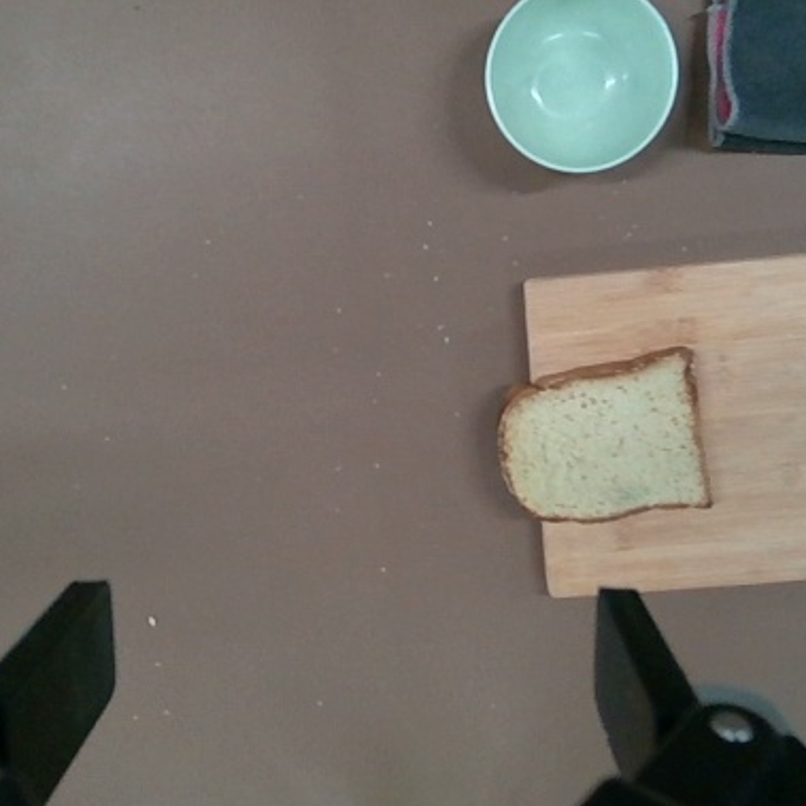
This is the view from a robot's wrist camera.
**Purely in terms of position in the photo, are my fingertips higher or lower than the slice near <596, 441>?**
In the photo, the fingertips appear lower than the slice near <596, 441>.

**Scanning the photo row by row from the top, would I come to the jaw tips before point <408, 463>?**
No.

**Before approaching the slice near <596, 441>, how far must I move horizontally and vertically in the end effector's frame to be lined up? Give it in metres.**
Go 0.141 metres to the right and 0.081 metres down.

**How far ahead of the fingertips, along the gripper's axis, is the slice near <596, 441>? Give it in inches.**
Roughly 15.9 inches.

